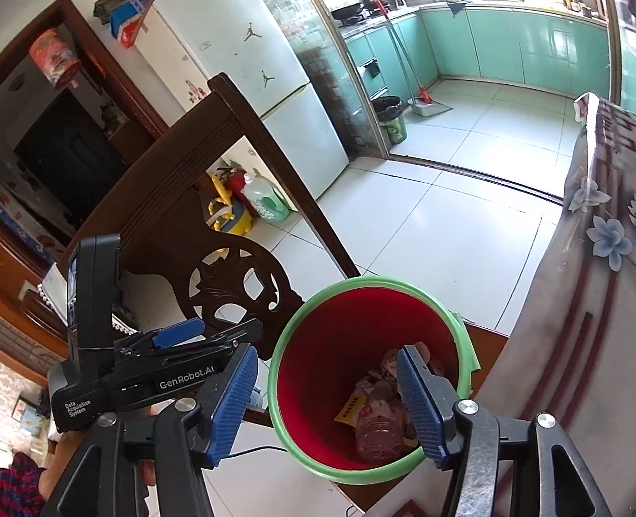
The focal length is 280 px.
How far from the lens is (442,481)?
135 millimetres

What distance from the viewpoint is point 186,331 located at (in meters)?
0.25

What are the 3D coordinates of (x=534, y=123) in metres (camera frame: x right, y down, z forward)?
(1.396, -0.910, 1.290)

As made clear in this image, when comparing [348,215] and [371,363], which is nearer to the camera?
[371,363]

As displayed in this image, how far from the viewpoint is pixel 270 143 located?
37.9 centimetres

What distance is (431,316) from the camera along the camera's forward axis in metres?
0.31

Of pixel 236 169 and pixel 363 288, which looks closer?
pixel 363 288

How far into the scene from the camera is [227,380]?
91mm

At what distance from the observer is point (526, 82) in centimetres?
150.5

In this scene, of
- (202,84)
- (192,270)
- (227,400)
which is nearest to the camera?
(227,400)

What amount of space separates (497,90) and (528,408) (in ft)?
8.28

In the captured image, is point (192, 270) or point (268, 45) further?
point (268, 45)

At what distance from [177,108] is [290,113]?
0.72 metres

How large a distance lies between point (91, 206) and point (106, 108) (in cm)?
100.4

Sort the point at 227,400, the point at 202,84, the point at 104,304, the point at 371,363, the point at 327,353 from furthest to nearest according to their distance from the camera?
1. the point at 202,84
2. the point at 371,363
3. the point at 327,353
4. the point at 104,304
5. the point at 227,400

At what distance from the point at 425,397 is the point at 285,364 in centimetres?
29.9

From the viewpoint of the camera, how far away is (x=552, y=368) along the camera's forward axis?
5.57 inches

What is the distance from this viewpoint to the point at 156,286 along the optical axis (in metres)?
1.88

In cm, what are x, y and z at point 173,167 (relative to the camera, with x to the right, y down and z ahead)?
(-18.6, -12.0, 32.1)

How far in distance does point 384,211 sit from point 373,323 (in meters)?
1.05

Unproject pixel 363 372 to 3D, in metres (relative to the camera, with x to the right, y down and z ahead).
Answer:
(0.082, 0.205, 0.478)

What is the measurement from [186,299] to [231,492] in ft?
3.23

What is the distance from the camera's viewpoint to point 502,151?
1272 millimetres
